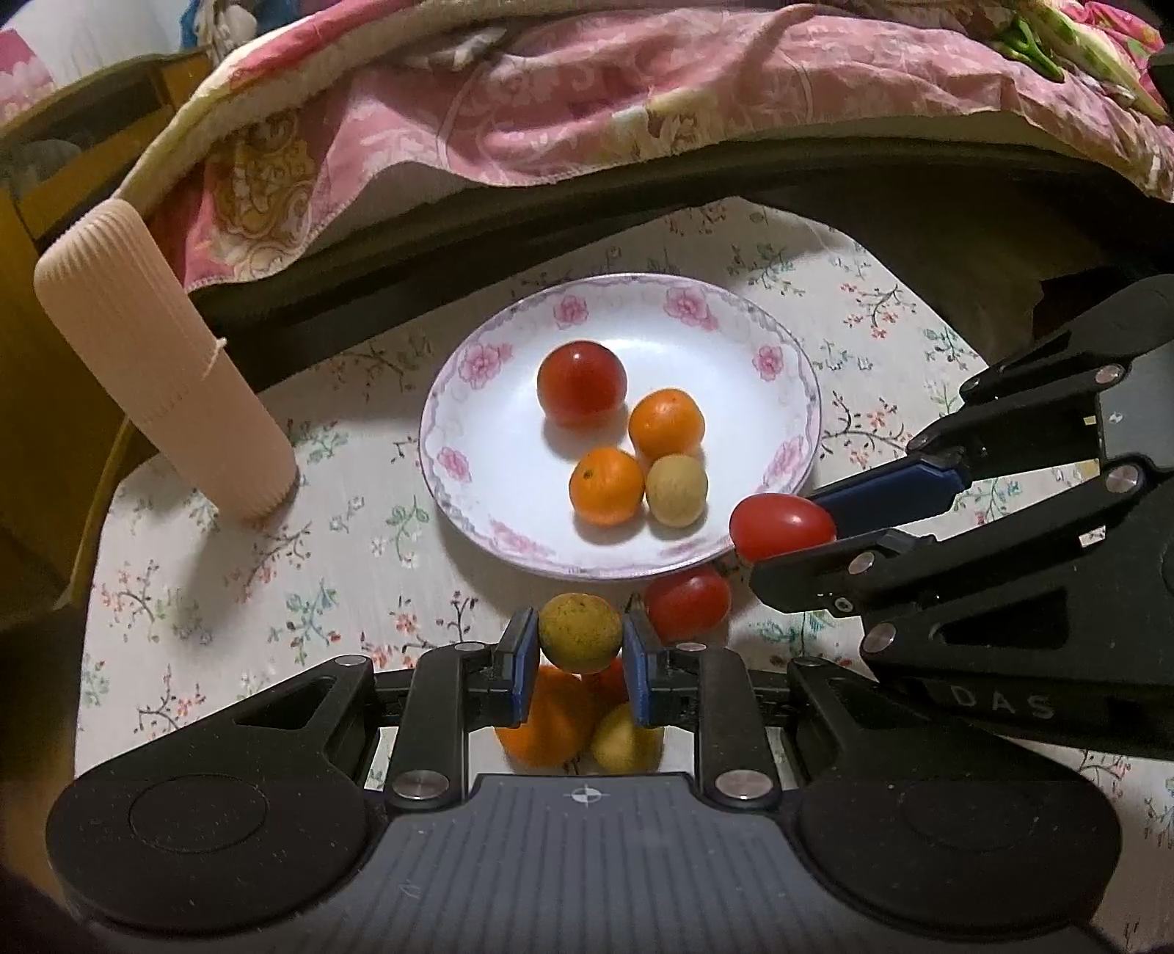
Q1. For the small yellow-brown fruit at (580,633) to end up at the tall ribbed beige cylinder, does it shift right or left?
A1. left

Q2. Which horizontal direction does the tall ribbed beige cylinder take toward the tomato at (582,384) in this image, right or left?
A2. right

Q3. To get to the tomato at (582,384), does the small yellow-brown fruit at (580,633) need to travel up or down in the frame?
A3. up

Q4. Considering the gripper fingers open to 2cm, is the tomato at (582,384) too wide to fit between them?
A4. yes

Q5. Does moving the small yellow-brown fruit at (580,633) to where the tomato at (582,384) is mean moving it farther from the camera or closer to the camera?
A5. farther

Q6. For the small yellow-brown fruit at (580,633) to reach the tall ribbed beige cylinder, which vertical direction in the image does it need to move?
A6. up

